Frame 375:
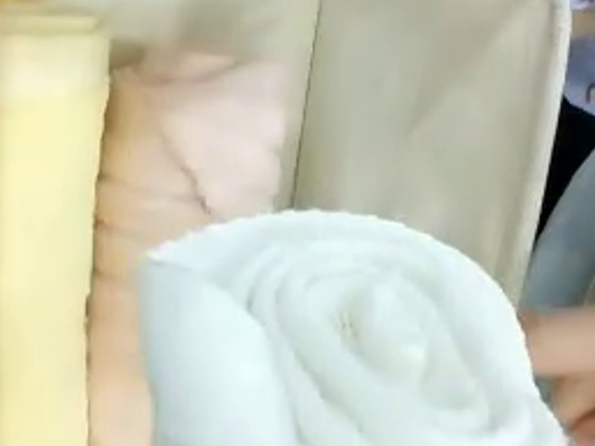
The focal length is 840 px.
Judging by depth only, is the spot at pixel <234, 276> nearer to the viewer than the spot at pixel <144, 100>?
yes
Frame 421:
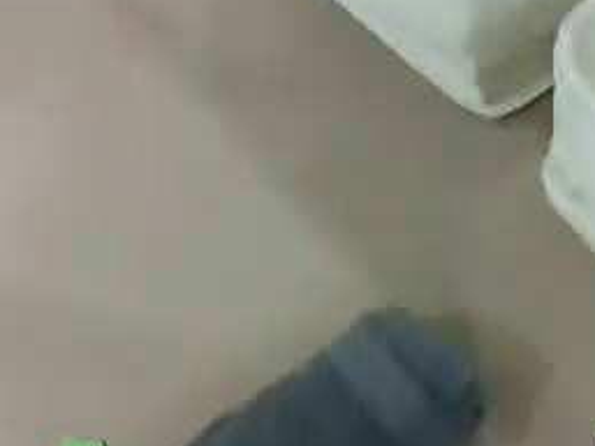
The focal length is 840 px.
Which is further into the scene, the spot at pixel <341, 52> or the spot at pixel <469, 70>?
the spot at pixel <341, 52>
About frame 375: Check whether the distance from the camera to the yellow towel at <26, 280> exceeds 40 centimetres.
no
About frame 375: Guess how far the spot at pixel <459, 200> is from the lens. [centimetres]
about 34.1 centimetres
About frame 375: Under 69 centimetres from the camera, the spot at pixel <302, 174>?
yes
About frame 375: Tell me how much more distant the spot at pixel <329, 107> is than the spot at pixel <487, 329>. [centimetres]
about 28.0 centimetres
